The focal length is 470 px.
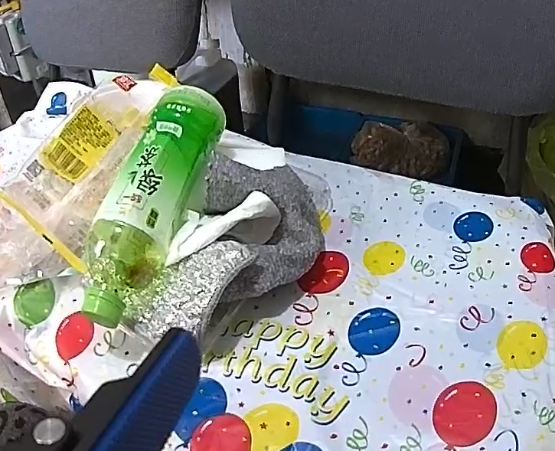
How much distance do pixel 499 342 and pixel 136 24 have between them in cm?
54.0

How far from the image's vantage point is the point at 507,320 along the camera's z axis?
0.325m

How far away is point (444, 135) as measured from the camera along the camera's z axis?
99.5 cm

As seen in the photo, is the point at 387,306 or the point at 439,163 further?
the point at 439,163

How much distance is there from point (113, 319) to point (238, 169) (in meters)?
0.148

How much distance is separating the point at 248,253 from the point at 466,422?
0.189 metres

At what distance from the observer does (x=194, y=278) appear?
333 millimetres

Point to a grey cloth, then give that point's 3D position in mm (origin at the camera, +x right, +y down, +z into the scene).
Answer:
(298, 233), at (16, 6, 371)

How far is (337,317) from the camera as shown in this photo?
0.359 metres

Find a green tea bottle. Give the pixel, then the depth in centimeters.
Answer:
(145, 191), 34.3 centimeters

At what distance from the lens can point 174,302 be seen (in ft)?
1.081

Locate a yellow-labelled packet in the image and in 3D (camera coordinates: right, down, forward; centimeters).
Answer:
[74, 138], at (-19.0, -7.5, 40.2)

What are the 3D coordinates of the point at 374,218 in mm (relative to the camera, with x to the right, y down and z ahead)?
(93, -6, 447)

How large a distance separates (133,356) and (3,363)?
0.572 ft

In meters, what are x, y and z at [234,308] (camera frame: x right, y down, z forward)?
(-0.036, 0.066, 0.380)

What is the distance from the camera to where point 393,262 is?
398 millimetres

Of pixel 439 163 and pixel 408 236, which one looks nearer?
pixel 408 236

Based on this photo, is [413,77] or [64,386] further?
[413,77]

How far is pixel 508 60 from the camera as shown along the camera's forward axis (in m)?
0.385

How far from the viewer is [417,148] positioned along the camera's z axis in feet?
3.176
